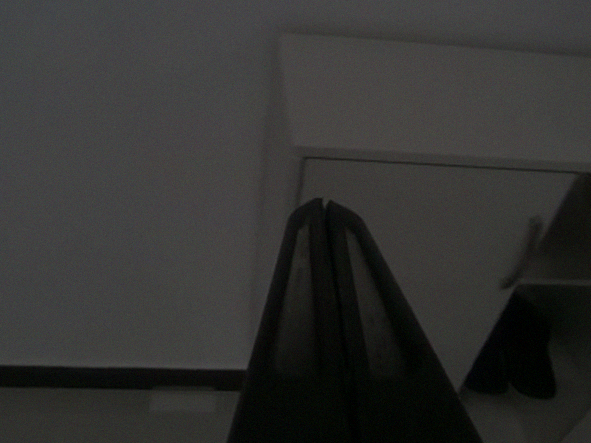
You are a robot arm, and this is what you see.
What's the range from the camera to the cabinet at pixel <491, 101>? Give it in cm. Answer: 52.6 centimeters
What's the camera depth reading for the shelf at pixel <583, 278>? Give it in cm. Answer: 67.9 centimeters
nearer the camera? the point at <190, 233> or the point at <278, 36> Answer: the point at <278, 36>
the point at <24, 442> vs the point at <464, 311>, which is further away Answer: the point at <24, 442>
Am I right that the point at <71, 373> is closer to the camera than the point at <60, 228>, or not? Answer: no
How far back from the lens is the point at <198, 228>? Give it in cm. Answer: 82.0 centimeters
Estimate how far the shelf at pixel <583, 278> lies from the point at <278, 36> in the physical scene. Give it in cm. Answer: 49.9 centimeters
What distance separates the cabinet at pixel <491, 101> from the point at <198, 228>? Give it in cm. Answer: 47.6 centimeters
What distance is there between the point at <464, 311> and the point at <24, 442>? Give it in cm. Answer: 89.1 centimeters
